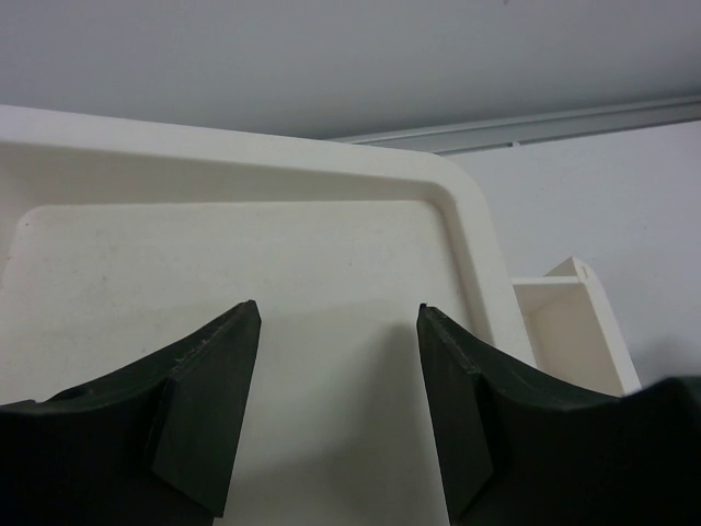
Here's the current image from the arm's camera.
From where the picture was taken, the white plastic box located at x=219, y=252 is about 0.166 m away.
From where the picture was taken, the point at x=161, y=126 is about 0.152 m away.
Measured in 3D, the distance from the point at x=391, y=448 to the white plastic box located at x=219, y=252 is 0.096 m.
